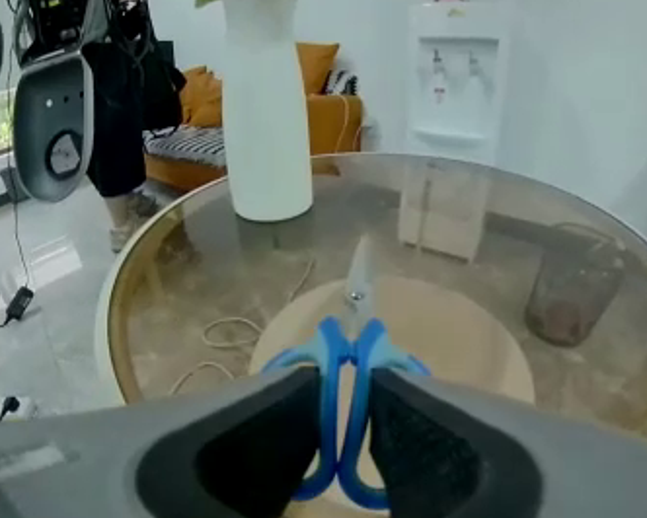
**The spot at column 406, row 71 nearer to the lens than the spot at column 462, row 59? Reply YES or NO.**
NO.

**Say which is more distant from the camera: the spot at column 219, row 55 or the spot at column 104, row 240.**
spot at column 219, row 55

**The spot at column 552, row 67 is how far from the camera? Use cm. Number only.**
72.8

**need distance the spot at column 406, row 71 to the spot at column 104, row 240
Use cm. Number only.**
159.8

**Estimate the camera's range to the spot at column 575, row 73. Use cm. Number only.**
68.8

